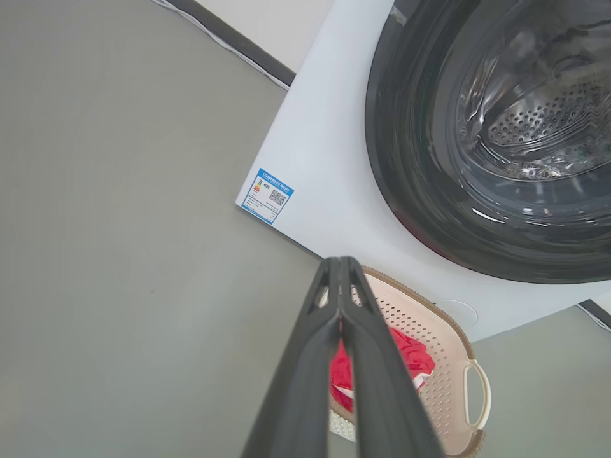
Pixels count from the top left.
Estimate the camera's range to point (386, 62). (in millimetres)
335 mm.
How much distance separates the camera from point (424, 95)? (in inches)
14.0 in.
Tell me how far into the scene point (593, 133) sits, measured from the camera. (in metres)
0.351 m.
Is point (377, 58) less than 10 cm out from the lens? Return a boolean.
False
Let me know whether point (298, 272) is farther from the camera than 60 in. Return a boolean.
False
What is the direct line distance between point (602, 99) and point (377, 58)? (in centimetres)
27.9 cm.
